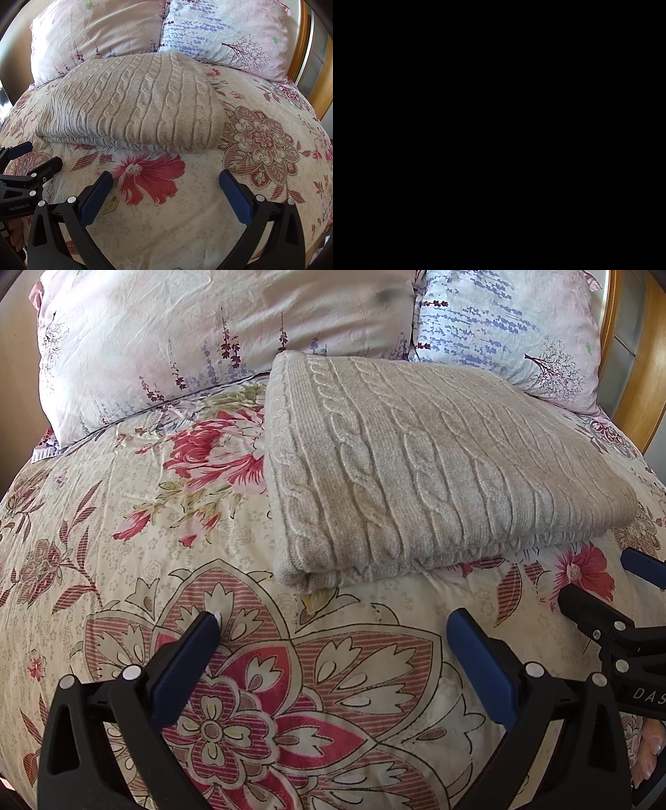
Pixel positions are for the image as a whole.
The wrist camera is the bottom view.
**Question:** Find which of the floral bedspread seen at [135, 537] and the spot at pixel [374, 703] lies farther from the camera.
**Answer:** floral bedspread seen at [135, 537]

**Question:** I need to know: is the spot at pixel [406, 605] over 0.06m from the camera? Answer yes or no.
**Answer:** yes

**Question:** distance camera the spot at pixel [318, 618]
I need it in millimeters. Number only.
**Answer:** 113

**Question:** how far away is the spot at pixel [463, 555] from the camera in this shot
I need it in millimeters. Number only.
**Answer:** 118

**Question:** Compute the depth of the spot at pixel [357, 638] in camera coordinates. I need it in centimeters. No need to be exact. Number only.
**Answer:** 11

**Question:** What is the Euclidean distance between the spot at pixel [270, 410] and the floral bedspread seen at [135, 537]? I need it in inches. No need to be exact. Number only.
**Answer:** 4

